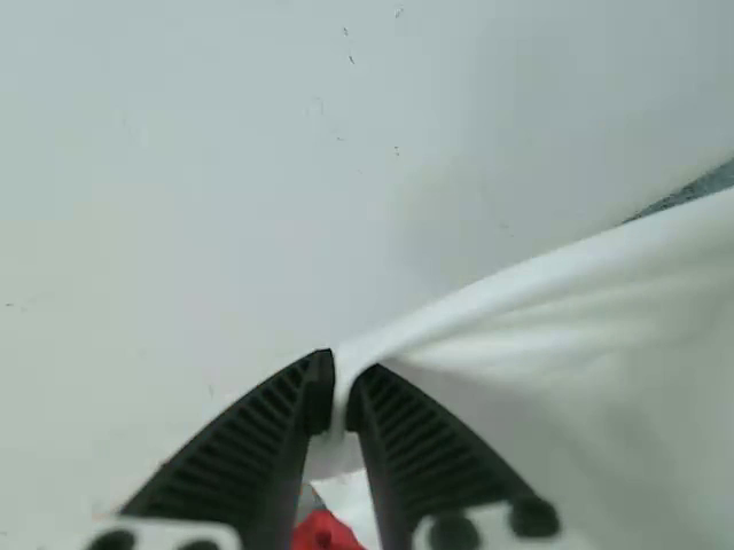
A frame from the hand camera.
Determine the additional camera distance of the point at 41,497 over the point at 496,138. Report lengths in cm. 11 centimeters.
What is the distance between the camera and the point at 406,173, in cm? 28 centimeters.
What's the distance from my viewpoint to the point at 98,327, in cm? 29 centimeters.
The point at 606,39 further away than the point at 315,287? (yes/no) No.
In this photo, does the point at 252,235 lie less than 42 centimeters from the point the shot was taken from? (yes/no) Yes.
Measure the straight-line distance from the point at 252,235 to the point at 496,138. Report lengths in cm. 14 centimeters.
